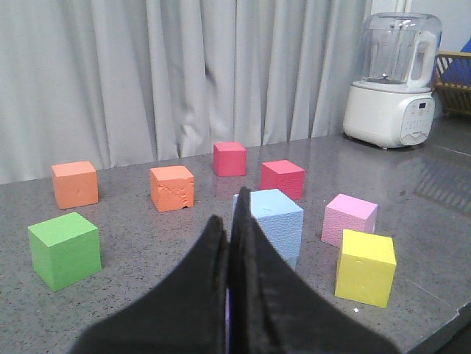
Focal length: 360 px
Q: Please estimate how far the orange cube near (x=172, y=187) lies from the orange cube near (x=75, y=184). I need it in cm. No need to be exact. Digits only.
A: 16
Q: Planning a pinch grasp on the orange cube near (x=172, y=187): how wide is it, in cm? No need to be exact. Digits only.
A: 7
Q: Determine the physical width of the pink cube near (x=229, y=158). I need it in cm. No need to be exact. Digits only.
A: 7
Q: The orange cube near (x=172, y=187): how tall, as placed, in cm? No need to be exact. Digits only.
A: 6
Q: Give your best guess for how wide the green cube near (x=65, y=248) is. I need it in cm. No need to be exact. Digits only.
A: 8
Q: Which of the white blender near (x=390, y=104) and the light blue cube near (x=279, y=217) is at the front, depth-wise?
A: light blue cube
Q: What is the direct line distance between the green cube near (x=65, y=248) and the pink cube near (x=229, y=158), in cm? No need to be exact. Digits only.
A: 41
